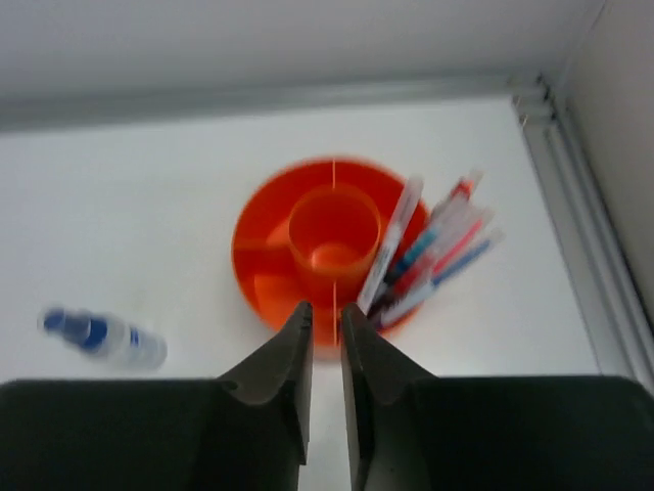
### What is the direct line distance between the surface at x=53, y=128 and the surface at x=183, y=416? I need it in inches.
Roughly 22.0 inches in a straight line.

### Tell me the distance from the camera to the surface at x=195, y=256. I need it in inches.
It's about 15.3 inches away.

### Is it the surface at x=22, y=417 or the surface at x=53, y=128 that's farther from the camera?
The surface at x=53, y=128, by depth.

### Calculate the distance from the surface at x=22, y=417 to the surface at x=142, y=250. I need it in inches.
It comes to 15.5 inches.

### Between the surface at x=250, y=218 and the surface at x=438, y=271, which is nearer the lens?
The surface at x=438, y=271 is closer.

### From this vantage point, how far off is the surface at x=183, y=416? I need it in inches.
I'd say 1.3 inches.

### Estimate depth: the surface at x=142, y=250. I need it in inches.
Somewhere near 15.4 inches.

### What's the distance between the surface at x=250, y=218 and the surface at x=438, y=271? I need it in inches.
Somewhere around 5.5 inches.

